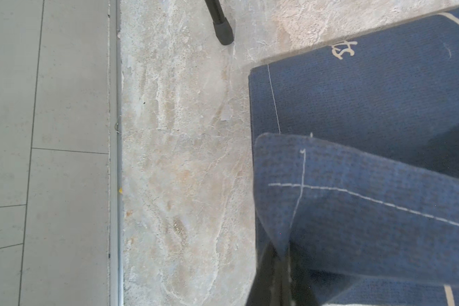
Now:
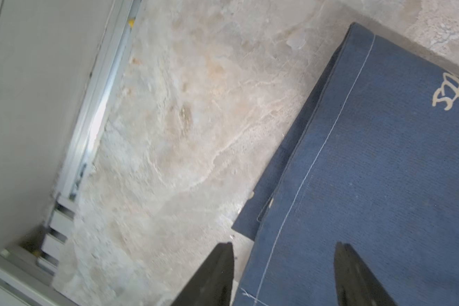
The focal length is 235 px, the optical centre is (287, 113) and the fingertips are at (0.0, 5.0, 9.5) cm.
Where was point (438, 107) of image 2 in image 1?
[346, 57]
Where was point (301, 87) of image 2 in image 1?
[247, 139]
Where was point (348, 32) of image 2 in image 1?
[250, 75]
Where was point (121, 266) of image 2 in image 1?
out of view
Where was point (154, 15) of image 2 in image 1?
[130, 171]
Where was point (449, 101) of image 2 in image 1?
[348, 49]
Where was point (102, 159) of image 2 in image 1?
out of view
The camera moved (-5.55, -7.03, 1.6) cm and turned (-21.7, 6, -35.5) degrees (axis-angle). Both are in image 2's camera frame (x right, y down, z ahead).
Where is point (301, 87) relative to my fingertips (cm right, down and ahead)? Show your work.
Match in image 1: (247, 139)
Lens distortion: small
Corrected for the turn = (247, 139) rotated by (21.7, -6, 35.5) degrees = (240, 15)
Parallax in y = 15 - 87 = -72 px
Pixels from centre = 15 - 113 = -98 px
Depth = (focal length * move down - pixels from centre * move ahead) / parallax = (235 * (-7.03) - (-98) * 1.6) / (-72) = (-1652.05 - (-156.8)) / (-72) = -1495.25 / (-72) = 20.8 cm
Right of the camera = (x - centre x) * depth / focal length = (301 - 287) * 20.8 / 235 = 1.2 cm
Down from the camera = (y - centre y) * depth / focal length = (87 - 113) * 20.8 / 235 = -2.3 cm
From the fingertips = (right, down, depth) - fingertips = (1.2, -2.3, 20.8) - (0.0, 5.0, 9.5) = (1.2, -7.3, 11.3) cm
Would the fingertips close on that exact spot? no
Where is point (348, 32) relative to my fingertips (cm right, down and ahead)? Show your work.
Match in image 1: (250, 75)
Lens distortion: small
Corrected for the turn = (250, 75) rotated by (21.7, -6, 35.5) degrees = (282, -50)
Parallax in y = -50 - 32 = -82 px
Pixels from centre = -50 - 113 = -163 px
Depth = (focal length * move down - pixels from centre * move ahead) / parallax = (235 * (-7.03) - (-163) * 1.6) / (-82) = (-1652.05 - (-260.8)) / (-82) = -1391.25 / (-82) = 17.0 cm
Right of the camera ~ 4.4 cm
Down from the camera ~ -5.5 cm
From the fingertips = (right, down, depth) - fingertips = (4.4, -5.5, 17.0) - (0.0, 5.0, 9.5) = (4.4, -10.5, 7.5) cm
Would the fingertips close on that exact spot? no
